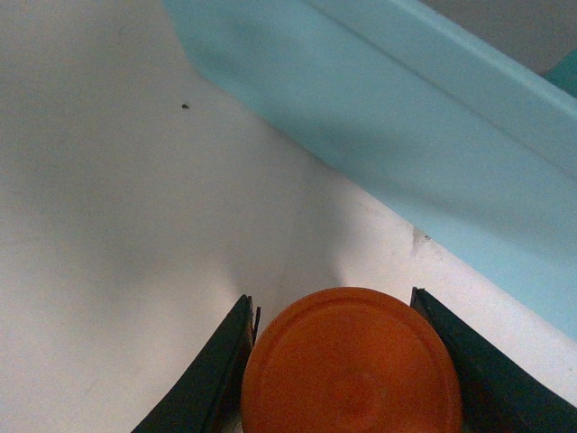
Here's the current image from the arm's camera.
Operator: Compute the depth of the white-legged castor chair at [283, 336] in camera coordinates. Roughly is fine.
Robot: Not in frame
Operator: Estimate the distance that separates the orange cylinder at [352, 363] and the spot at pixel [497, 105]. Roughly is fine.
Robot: 6 cm
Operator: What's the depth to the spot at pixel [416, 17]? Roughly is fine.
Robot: 7 cm
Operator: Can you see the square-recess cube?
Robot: No
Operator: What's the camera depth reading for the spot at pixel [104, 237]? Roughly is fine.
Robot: 16 cm
